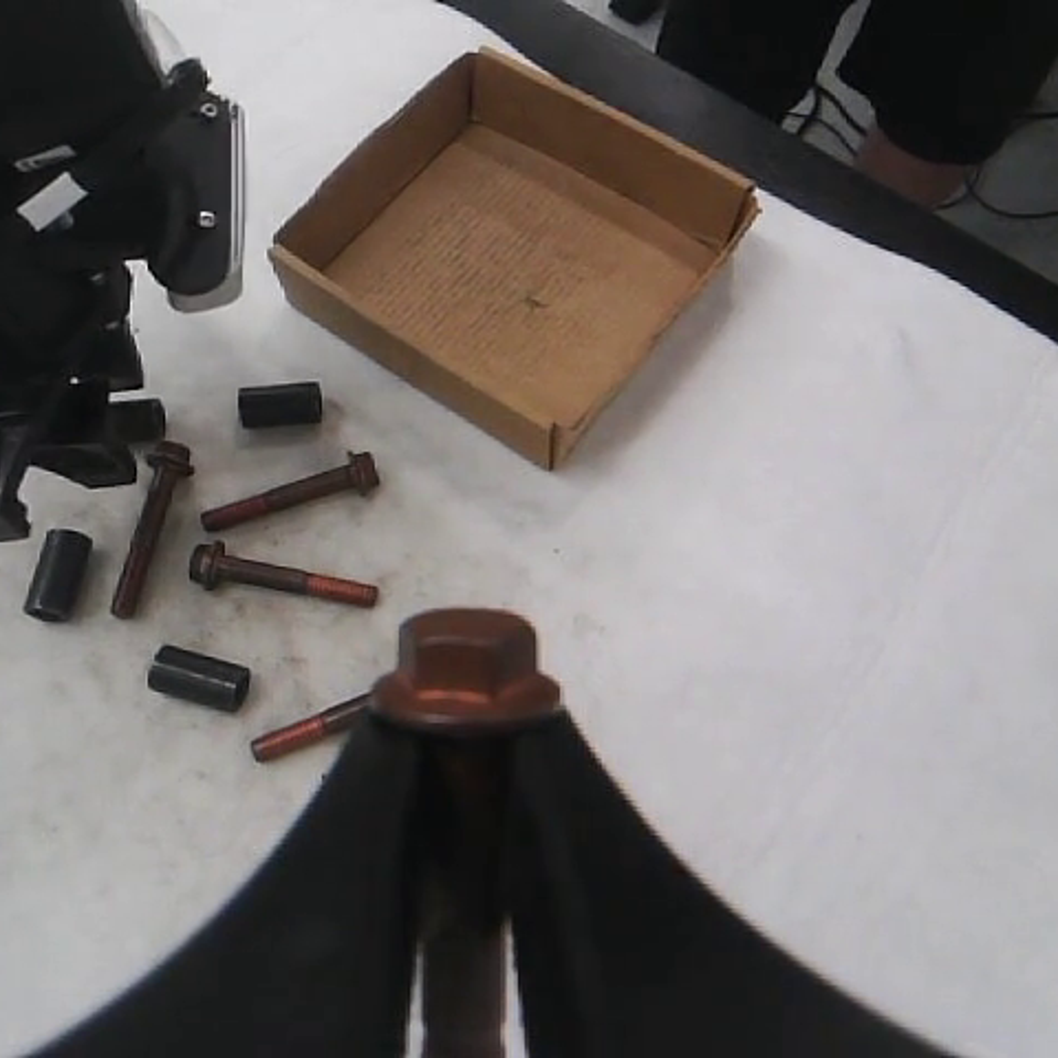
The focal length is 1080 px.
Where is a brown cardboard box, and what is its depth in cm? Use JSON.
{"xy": [512, 241], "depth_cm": 51.4}
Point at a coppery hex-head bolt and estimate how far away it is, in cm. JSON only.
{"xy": [212, 567], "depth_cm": 43.2}
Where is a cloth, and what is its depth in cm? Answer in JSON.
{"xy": [834, 578], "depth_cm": 43.8}
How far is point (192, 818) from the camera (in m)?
0.400
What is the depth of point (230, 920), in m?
0.075
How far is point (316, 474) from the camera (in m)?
0.456
